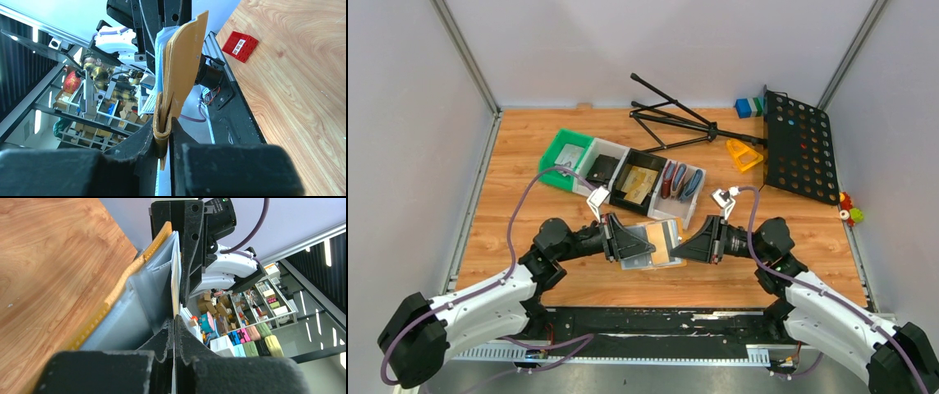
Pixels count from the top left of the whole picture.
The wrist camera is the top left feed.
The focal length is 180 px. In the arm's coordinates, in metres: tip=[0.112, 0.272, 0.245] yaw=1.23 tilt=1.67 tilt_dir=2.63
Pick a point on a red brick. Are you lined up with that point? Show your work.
Red brick: pixel (240, 46)
Spot straight below the gripper: (327, 181)
Offset right in the picture ~ 0.023 m, ignoring height (the point only appears left of the landing spot because of the viewpoint)
Offset up in the picture ~ 0.329 m
Picture right, in the arm's axes = (cos(yaw), sin(yaw)) = (cos(1.23), sin(1.23)) = (0.334, 0.942)
Picture up, in the arm's axes = (-sin(yaw), cos(yaw)) = (-0.942, 0.334)
Move = offset right * picture right + offset up * picture up = 0.023 * (0.334, 0.942) + 0.329 * (-0.942, 0.334) = (-0.302, 0.132) m
Goal = tip + move = (0.112, 0.272) + (-0.302, 0.132) = (-0.190, 0.404) m
Distance to move = sqrt((-0.302)**2 + 0.132**2) = 0.330 m
Lined up (within 0.02 m)? 0.330 >= 0.02, so no
